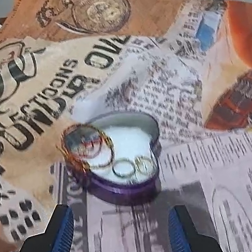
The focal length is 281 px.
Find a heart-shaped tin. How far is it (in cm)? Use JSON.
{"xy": [121, 157], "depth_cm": 27.4}
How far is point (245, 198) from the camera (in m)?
0.25
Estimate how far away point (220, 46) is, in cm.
53.7
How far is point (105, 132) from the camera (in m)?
0.30
